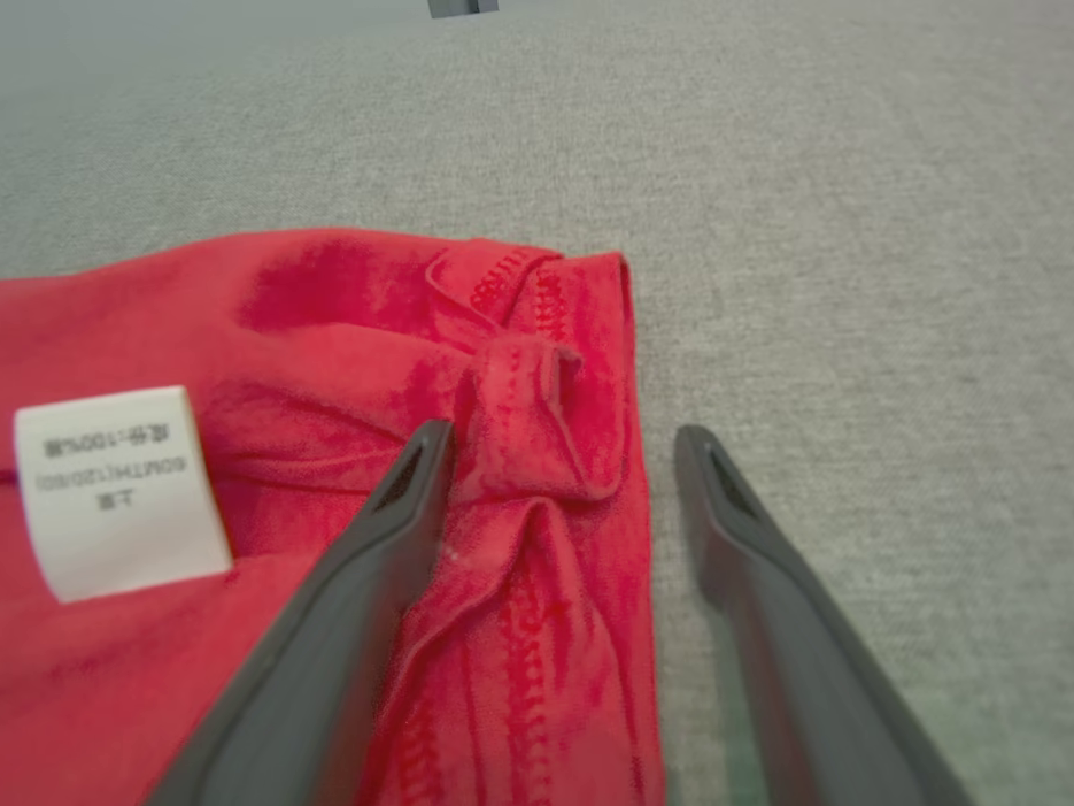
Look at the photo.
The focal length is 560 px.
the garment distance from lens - 4.2 inches.
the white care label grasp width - 1.0 inches.
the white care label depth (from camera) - 3.2 inches.
